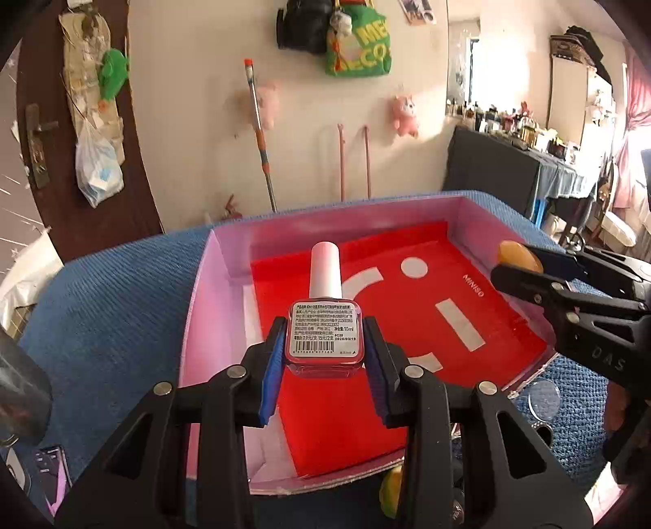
[INFO] camera range to the point at (125, 335) (cm): 21
[INFO] viewer distance to the point at (164, 345) (cm): 20
[INFO] the point at (434, 301) camera depth (cm): 24
[INFO] depth reading for the point at (356, 83) (cm): 105
[INFO] closest to lens, the point at (224, 131) or the point at (407, 267): point at (407, 267)
